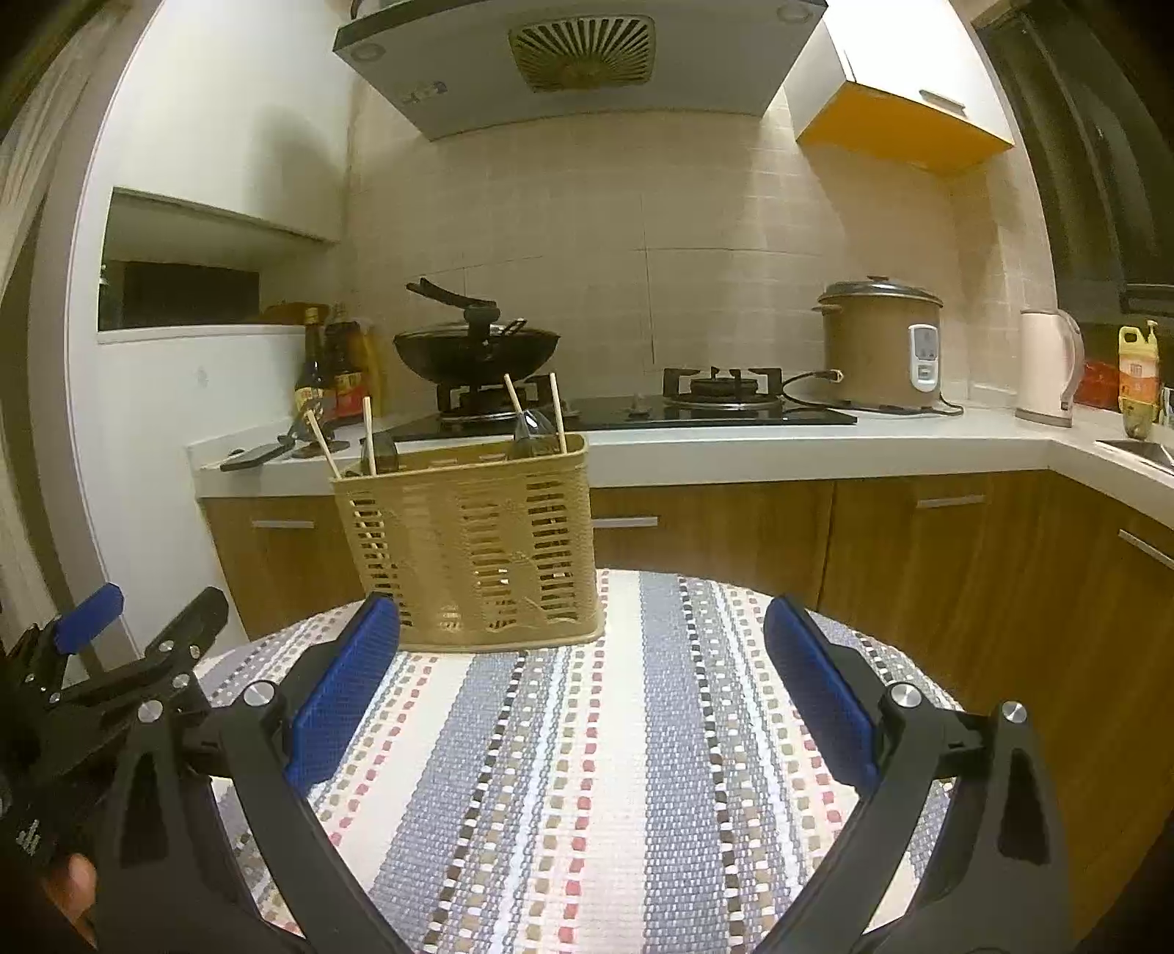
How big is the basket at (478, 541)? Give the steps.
True size ≈ 16.1 cm
Opposite edges: (457, 447), (478, 651)
Size in pixels = sqrt((478 - 457)^2 + (651 - 447)^2) = 205 px
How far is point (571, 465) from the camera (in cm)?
28.6
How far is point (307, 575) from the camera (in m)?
0.60
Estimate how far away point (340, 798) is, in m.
0.18
